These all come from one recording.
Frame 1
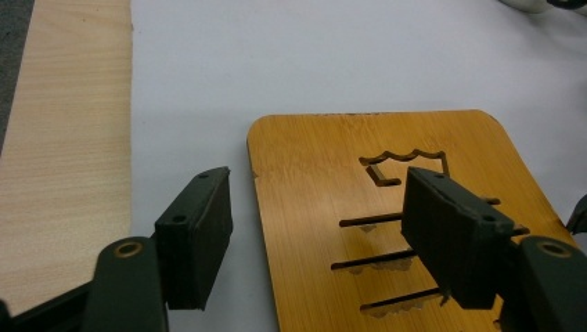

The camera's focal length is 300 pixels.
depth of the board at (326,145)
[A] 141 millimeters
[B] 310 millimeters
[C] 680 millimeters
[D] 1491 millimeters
A
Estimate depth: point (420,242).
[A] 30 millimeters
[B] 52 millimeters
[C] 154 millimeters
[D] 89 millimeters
D
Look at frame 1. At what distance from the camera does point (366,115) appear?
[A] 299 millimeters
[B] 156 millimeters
B
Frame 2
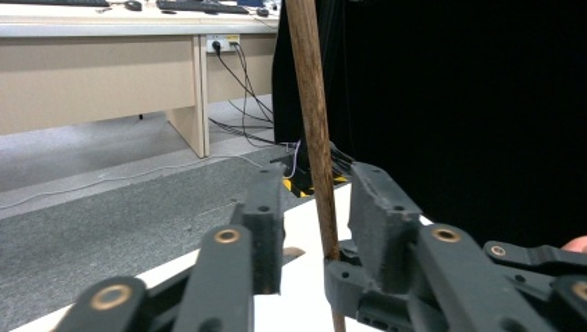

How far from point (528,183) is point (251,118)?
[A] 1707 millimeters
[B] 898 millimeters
A
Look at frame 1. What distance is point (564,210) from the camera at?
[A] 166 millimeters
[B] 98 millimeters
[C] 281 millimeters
A
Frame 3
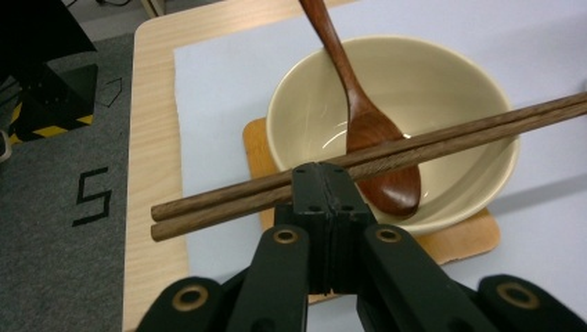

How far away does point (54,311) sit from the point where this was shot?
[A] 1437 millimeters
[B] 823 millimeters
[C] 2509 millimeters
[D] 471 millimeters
B
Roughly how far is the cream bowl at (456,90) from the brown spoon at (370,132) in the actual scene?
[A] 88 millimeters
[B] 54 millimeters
B
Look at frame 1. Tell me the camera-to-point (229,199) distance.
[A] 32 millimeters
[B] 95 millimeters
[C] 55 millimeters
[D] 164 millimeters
B
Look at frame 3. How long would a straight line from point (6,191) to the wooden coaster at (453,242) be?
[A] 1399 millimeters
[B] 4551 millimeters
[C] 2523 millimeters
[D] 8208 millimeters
A
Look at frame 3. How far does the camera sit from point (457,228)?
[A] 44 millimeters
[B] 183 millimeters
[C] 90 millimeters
B
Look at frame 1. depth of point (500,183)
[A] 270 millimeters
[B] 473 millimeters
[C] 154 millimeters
C
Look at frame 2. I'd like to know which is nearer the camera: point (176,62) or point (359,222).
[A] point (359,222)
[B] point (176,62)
A
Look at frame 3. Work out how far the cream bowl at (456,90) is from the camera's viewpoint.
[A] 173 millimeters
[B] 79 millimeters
A
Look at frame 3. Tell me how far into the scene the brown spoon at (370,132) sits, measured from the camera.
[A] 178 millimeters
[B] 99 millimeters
A
